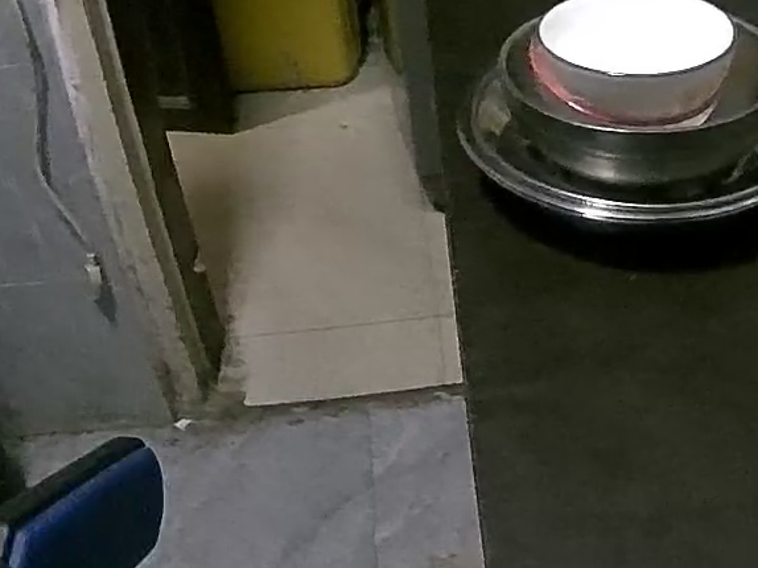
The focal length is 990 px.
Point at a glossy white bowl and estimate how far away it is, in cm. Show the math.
Pixel: (634, 53)
Endpoints: (536, 44), (729, 66)
Apparent span = √((729 − 536)² + (66 − 44)²) = 194 px
Real span ≈ 8.1 cm
Depth = focal length × real span ÷ apparent span = 990 × 8.1 ÷ 194 = 41.3 cm
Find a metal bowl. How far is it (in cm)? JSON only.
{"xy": [575, 142], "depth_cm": 39.9}
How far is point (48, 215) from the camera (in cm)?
109.3
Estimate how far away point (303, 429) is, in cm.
130.3
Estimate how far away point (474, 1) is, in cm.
61.5
